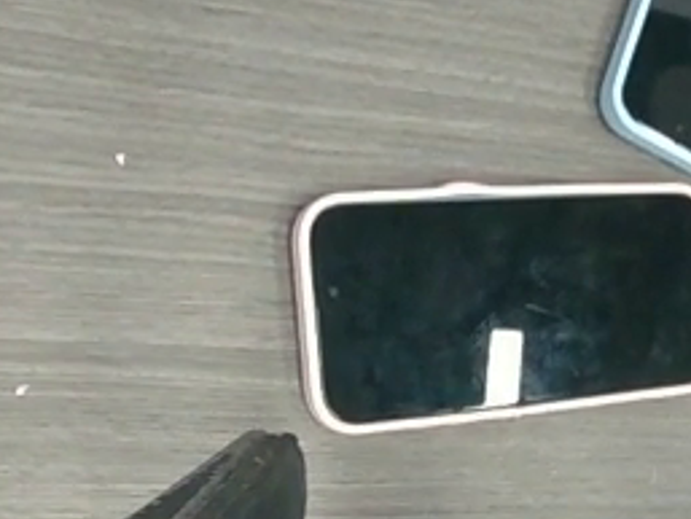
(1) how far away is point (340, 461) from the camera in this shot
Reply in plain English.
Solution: The camera is separated from point (340, 461) by 0.338 m.
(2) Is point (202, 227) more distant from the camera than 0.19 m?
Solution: Yes
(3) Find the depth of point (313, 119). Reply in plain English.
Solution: The depth of point (313, 119) is 0.346 m.
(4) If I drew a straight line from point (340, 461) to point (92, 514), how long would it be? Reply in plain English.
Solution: The vector from point (340, 461) to point (92, 514) has a length of 0.074 m.
